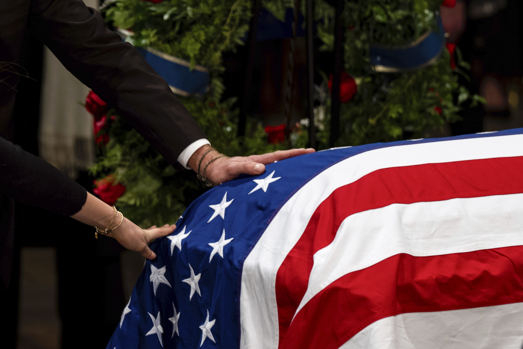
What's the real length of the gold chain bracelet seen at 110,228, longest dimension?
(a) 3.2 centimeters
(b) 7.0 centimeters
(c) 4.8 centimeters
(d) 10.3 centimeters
b

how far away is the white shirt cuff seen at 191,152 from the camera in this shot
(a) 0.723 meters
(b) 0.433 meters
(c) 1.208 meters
c

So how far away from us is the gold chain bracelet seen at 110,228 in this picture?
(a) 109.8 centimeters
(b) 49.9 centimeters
a

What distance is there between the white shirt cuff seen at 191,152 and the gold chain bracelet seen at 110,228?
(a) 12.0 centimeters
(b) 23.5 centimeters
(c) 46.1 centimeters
b

